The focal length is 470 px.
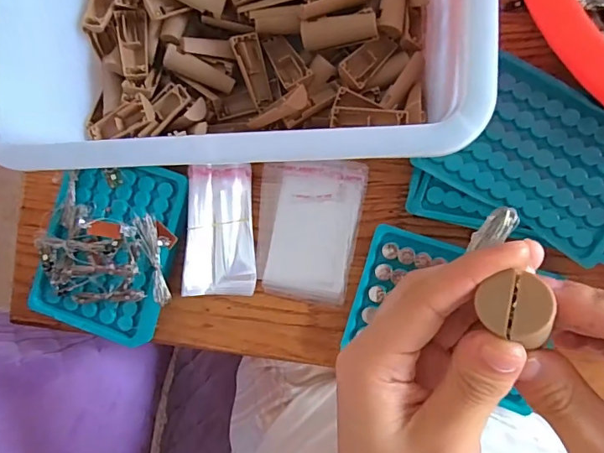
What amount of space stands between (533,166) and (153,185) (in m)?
0.266

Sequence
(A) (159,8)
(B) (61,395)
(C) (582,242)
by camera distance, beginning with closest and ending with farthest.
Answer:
(C) (582,242) < (A) (159,8) < (B) (61,395)

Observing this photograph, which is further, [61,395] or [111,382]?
[111,382]

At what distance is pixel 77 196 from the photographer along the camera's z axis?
0.354m

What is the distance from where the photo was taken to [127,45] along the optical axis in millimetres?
328

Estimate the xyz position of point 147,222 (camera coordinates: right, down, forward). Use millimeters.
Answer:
(-106, -3, 324)

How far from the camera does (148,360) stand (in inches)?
18.14

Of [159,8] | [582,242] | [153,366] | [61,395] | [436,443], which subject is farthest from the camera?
[153,366]

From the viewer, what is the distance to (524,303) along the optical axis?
14.3 cm

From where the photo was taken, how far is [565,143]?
0.299m

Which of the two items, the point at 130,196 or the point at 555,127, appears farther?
the point at 130,196

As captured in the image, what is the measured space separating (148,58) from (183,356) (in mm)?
305

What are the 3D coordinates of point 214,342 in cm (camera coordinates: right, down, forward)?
(-6.9, 9.1, 37.0)

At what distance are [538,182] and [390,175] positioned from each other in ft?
0.324

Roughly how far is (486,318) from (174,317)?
282 millimetres

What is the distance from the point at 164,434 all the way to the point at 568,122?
0.462 m

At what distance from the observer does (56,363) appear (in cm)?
37.8

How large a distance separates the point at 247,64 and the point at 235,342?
0.208 meters

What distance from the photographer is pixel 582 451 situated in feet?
0.505

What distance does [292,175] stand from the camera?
355 millimetres

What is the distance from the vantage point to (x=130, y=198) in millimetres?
354

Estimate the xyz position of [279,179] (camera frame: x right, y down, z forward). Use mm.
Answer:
(-17, -35, 357)

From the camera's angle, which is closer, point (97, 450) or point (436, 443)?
point (436, 443)
